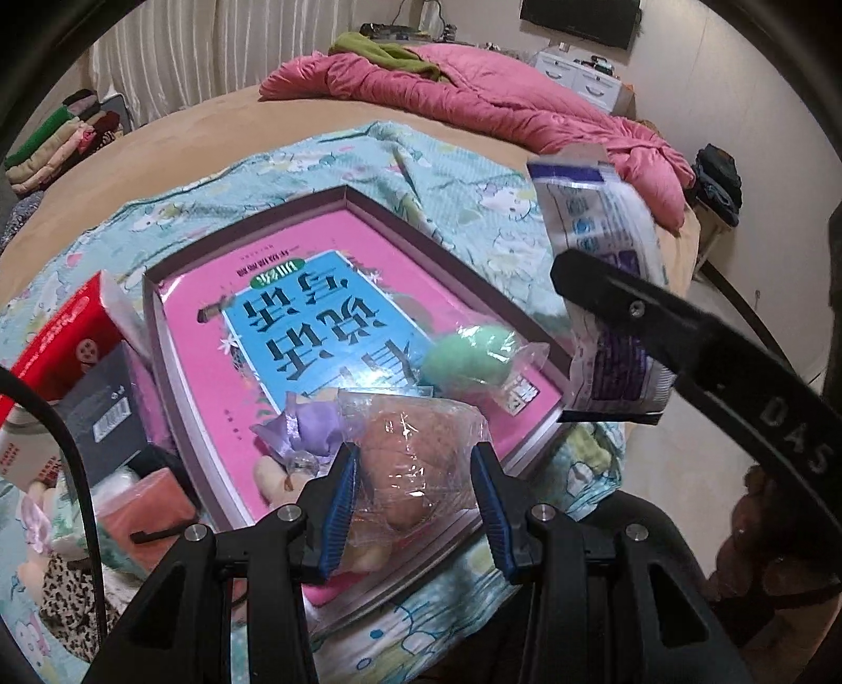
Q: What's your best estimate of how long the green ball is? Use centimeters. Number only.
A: 5.3
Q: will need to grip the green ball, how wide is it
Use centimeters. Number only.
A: 3.5
